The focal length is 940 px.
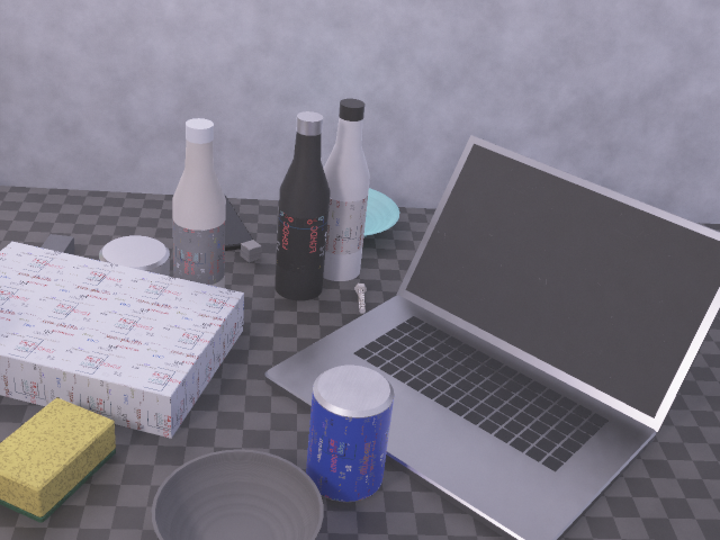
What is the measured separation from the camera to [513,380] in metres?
1.05

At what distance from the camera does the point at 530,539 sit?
0.85 meters

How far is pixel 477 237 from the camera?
113.5 centimetres

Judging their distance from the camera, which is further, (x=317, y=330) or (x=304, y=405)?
(x=317, y=330)

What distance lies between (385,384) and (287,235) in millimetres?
320

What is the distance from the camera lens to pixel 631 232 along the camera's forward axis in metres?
1.04

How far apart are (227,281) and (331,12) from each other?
0.48 meters

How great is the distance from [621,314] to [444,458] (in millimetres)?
266

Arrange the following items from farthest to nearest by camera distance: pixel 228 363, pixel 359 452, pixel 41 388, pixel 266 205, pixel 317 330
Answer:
pixel 266 205
pixel 317 330
pixel 228 363
pixel 41 388
pixel 359 452

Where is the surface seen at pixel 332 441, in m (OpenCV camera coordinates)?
(-0.025, 0.153, 0.843)

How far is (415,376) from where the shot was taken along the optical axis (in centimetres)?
103.8

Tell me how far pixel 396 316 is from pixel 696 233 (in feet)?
1.16

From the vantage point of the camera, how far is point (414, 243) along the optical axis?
4.326ft

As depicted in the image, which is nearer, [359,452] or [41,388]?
[359,452]

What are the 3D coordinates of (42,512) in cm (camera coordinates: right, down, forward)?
(-27.7, 21.1, 82.2)

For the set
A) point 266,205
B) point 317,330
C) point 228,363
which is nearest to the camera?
point 228,363

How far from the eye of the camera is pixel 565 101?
1.53m

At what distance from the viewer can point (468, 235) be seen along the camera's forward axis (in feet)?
3.75

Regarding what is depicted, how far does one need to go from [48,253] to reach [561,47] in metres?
0.84

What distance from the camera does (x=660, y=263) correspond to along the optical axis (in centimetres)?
102.0

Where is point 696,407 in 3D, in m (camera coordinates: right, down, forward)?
(0.376, 0.154, 1.055)

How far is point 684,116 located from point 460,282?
643 millimetres
